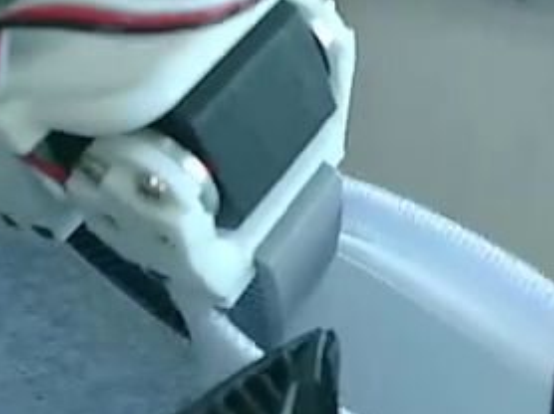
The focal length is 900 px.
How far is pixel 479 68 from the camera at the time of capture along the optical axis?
0.612 metres

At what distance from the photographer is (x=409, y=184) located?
26.23 inches

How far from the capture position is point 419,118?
0.658 metres

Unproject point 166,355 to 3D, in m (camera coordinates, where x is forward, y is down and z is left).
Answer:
(0.504, 0.080, 0.059)

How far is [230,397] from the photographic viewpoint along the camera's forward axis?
11.4 cm

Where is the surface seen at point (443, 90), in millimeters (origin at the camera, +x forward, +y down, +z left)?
(638, -84, -119)

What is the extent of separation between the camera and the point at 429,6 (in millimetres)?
649

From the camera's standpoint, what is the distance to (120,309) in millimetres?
548

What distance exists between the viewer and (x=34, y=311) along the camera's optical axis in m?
0.525

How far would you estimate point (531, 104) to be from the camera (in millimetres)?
576

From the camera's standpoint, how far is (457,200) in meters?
0.628
